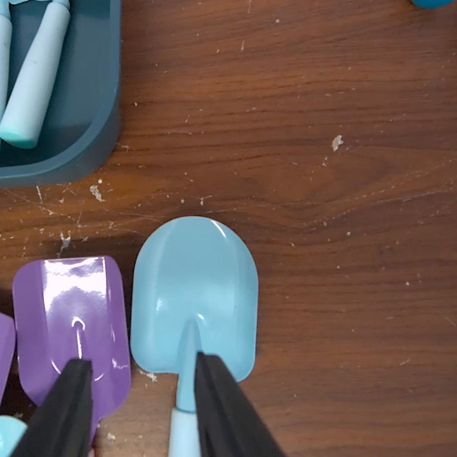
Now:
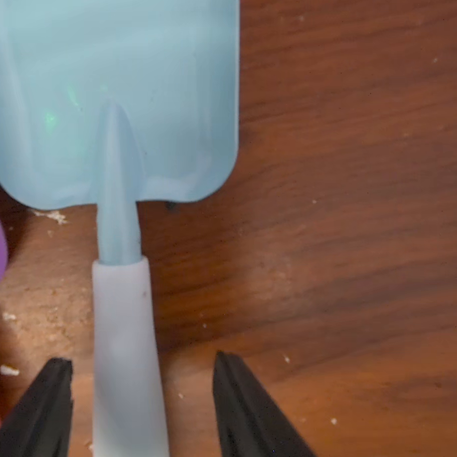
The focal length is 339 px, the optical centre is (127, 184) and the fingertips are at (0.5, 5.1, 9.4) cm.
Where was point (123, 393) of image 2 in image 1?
out of view
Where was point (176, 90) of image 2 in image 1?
[224, 321]
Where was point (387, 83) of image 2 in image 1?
[330, 337]
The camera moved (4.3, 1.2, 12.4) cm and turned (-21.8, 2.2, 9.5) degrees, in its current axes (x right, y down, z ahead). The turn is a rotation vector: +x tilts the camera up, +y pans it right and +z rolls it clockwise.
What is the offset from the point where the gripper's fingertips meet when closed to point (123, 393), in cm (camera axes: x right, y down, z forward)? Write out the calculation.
Same point in image 1: out of view, so can't triangulate
Estimated depth ≈ 9.8 cm
Right of the camera ≈ -0.1 cm
Down from the camera ≈ 5.6 cm
Offset = (right, down, depth) − fingertips = (-0.1, 5.6, 9.8) − (0.5, 5.1, 9.4) = (-0.6, 0.5, 0.4) cm
Is that point where the fingertips would close? yes
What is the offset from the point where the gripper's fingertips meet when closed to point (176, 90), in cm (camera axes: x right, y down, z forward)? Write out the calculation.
Same point in image 1: (224, 321)
Lens distortion: small, but non-square pixels can throw off triangulation
Estimated depth ≈ 10.2 cm
Right of the camera ≈ 1.5 cm
Down from the camera ≈ -2.6 cm
Offset = (right, down, depth) − fingertips = (1.5, -2.6, 10.2) − (0.5, 5.1, 9.4) = (1.0, -7.7, 0.8) cm
Is that point where the fingertips would close? no
